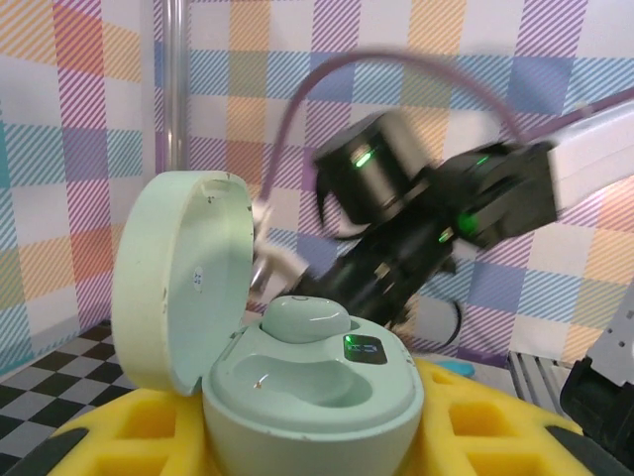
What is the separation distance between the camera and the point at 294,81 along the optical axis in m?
0.758

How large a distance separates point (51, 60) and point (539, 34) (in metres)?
0.760

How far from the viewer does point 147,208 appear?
6.0 cm

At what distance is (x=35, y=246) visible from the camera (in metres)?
0.599

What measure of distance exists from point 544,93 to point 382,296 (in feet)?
1.875

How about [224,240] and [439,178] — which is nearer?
[224,240]

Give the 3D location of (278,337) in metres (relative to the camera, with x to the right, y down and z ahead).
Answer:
(-0.007, 0.021, 0.082)

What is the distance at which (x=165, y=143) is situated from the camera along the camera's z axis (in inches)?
32.89

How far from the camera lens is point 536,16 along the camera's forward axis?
61.3 cm

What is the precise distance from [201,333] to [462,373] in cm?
62.0

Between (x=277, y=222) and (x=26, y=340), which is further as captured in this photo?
(x=277, y=222)

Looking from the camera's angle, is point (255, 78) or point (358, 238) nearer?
point (358, 238)

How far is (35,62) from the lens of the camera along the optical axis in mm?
559

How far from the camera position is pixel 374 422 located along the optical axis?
56 millimetres

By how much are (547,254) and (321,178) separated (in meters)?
0.585

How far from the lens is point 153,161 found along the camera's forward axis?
825 millimetres

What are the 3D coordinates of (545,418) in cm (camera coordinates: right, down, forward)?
(4.0, 3.0, 6.5)

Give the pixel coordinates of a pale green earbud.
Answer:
(304, 319)
